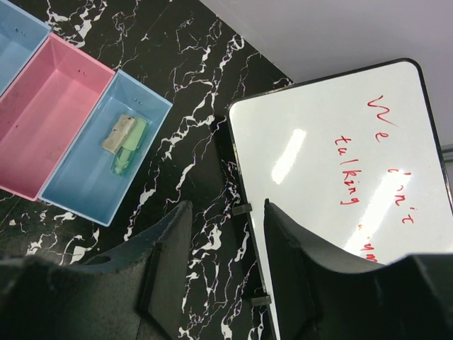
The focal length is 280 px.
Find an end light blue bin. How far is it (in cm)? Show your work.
Pixel: (83, 187)
Edges: (73, 212), (145, 86)
Size in the image = √((145 - 73)² + (212 - 86)²) = 145 px
True size ≈ 18.0 cm
Depth = focal length · true size / size in the image = 280 · 18.0 / 145 = 34.8 cm
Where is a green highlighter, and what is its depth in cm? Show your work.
Pixel: (124, 156)
Edges: (116, 174), (144, 119)
Size in the image = √((144 - 116)² + (174 - 119)²) = 62 px
True size ≈ 8.4 cm
Depth = focal length · true size / size in the image = 280 · 8.4 / 62 = 37.9 cm
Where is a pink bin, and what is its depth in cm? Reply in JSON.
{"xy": [46, 105], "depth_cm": 34.7}
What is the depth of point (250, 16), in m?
0.473
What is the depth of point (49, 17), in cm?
36.6
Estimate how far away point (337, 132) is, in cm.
42.2
